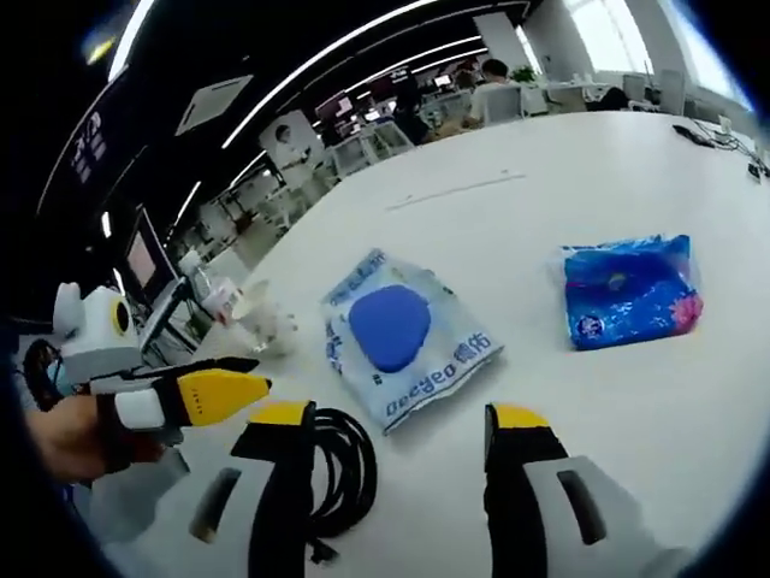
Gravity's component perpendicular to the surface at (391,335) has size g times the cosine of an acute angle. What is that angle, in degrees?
2°
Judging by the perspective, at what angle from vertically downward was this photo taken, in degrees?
57°
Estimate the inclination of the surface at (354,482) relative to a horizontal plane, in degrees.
7°
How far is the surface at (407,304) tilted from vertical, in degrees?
88°
